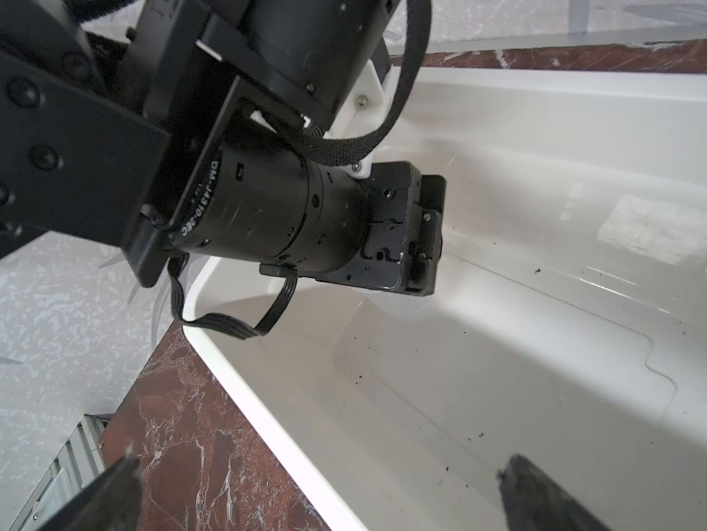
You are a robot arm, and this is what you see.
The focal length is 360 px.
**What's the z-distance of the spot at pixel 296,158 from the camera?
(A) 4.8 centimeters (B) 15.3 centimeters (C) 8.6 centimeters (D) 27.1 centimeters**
B

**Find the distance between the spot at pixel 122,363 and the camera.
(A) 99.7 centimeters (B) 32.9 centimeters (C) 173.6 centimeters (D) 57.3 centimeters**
D

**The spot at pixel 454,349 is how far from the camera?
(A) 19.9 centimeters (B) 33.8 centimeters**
B

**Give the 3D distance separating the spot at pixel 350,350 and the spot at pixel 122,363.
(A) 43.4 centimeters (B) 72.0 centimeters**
A

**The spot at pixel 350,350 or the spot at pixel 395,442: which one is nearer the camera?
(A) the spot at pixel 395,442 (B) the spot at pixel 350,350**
A

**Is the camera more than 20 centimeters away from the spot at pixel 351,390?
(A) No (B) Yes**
B

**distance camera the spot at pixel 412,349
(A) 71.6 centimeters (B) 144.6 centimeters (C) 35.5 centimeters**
C

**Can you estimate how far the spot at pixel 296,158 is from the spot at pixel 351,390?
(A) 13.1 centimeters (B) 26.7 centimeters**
B

